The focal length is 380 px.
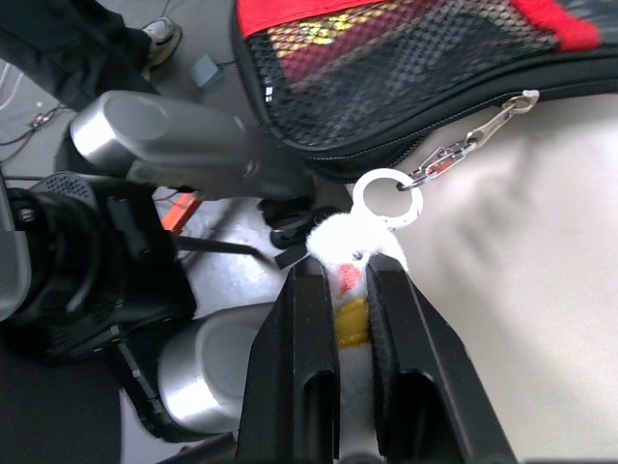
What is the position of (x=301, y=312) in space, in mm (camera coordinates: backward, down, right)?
(-72, 15, 0)

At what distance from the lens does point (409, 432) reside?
0.067 meters

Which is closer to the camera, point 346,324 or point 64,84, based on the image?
point 346,324

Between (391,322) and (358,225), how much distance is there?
0.112ft

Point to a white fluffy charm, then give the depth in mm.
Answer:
(348, 243), 95 mm

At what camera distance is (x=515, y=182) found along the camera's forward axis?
142 millimetres

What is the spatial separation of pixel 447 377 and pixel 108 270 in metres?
0.265

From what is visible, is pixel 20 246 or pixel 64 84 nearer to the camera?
pixel 20 246

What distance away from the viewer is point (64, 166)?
1.159 ft

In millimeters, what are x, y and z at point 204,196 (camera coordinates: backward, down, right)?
(-486, -44, -127)

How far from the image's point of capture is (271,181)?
0.544 m

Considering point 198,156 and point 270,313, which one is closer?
point 270,313

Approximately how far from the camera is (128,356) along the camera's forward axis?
0.975ft

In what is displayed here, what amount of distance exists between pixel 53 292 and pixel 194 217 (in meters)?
0.786

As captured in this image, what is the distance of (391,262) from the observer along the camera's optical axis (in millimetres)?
88

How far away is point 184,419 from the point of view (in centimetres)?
30.1

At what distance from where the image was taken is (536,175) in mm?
140
